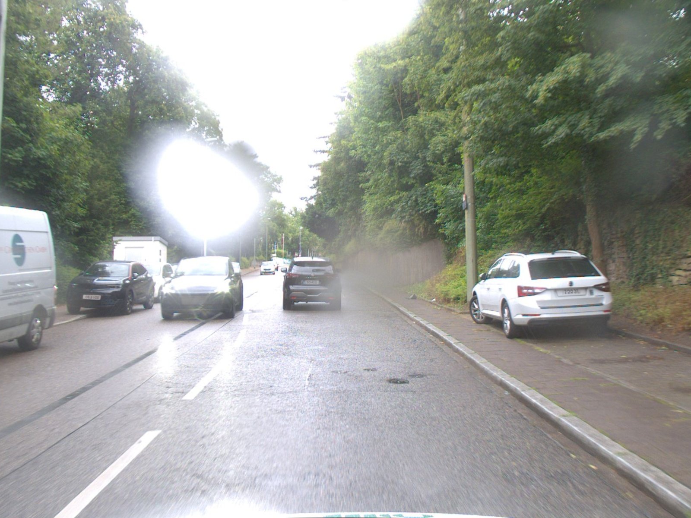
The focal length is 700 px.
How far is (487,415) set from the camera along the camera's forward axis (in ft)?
23.5

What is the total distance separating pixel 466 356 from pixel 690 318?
355 cm

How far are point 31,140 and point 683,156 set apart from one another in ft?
58.1

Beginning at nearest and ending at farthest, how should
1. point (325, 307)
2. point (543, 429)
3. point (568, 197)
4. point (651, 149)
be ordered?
point (543, 429) → point (651, 149) → point (568, 197) → point (325, 307)

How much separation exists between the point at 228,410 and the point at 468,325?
352 inches

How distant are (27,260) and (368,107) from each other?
31233 millimetres

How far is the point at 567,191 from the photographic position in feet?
54.4

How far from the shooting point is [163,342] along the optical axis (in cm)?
1342

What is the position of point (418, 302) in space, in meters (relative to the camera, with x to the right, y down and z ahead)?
(2.47, 1.41, 23.71)

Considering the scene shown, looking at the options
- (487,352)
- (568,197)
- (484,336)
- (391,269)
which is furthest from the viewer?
(391,269)

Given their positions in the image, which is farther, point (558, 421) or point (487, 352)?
point (487, 352)

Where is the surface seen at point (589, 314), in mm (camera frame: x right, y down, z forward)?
(4149, 901, 11877)

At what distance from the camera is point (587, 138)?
13.2 m

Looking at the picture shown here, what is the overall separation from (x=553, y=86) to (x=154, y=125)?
45444 millimetres

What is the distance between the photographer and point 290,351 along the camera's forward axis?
11846mm

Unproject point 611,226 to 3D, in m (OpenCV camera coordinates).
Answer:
(6.46, -0.74, 16.95)

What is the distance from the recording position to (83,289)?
19.8 metres

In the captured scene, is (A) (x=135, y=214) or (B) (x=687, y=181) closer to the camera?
(B) (x=687, y=181)

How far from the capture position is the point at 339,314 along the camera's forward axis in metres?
20.7

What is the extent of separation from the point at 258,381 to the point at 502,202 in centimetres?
1753

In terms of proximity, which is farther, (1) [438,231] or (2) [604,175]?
(1) [438,231]

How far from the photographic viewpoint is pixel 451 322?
16102mm

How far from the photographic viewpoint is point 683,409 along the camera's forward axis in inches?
259
